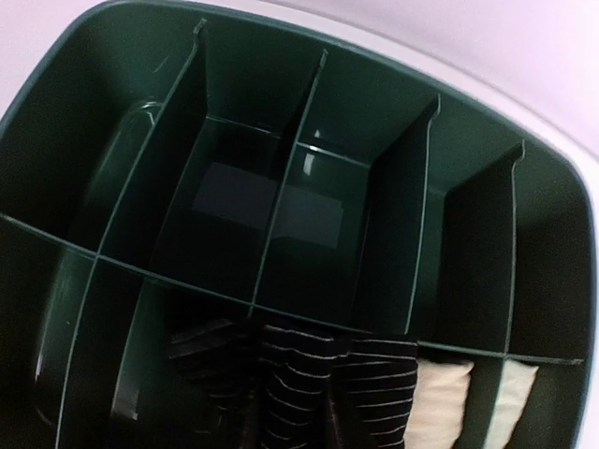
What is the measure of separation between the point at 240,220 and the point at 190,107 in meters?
0.07

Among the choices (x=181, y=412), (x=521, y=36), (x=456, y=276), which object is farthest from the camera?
(x=521, y=36)

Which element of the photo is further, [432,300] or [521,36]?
[521,36]

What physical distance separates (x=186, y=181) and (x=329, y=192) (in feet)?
0.28

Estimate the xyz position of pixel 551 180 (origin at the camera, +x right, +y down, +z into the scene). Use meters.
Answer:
(0.154, -0.027, 0.148)

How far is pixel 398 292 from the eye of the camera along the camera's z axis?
13.8 centimetres

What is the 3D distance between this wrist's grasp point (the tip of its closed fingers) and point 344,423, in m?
0.04

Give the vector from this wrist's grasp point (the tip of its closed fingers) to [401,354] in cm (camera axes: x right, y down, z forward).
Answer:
(3.6, -1.0, 0.3)

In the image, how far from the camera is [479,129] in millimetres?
144

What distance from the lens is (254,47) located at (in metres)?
0.14

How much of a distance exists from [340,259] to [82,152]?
16.5cm

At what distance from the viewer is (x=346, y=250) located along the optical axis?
0.617ft

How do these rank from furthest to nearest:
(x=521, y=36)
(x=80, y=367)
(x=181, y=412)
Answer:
(x=521, y=36), (x=181, y=412), (x=80, y=367)

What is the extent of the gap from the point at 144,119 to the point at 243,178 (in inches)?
3.10

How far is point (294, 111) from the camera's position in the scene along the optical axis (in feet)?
0.57

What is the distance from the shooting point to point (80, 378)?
10.1 centimetres

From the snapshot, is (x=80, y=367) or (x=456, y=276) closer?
(x=80, y=367)

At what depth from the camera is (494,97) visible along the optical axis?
0.896ft

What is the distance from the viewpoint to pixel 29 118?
4.15 inches

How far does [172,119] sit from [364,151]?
114 millimetres

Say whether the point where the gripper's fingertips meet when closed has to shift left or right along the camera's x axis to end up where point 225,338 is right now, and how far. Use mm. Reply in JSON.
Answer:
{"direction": "left", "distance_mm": 22}

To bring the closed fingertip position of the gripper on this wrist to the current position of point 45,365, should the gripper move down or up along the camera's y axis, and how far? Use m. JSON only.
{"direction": "down", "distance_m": 0.030}

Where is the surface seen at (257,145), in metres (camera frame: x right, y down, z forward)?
(-0.022, -0.050, 0.196)

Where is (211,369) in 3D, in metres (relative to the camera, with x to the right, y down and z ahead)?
(-0.028, 0.049, 0.099)

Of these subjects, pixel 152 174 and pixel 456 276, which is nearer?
pixel 152 174

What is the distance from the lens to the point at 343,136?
0.602ft

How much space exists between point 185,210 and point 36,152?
3.53 inches
